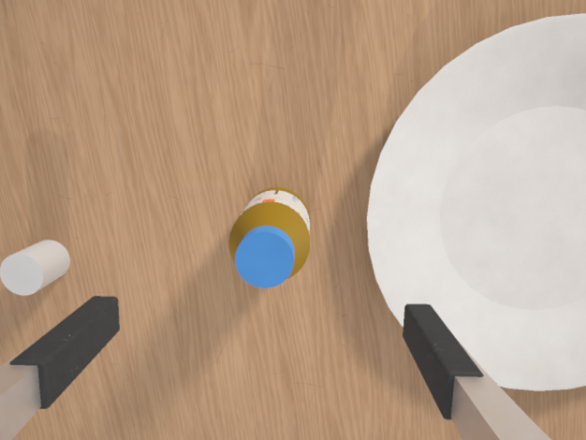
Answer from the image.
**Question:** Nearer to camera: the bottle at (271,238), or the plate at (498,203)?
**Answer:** The bottle

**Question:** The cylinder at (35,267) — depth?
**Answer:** Around 30.7 centimetres

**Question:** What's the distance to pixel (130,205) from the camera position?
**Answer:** Around 33.3 centimetres

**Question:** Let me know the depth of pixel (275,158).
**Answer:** Around 32.3 centimetres

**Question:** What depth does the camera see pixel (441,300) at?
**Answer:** Around 33.0 centimetres

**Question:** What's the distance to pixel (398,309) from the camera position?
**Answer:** Around 32.0 centimetres

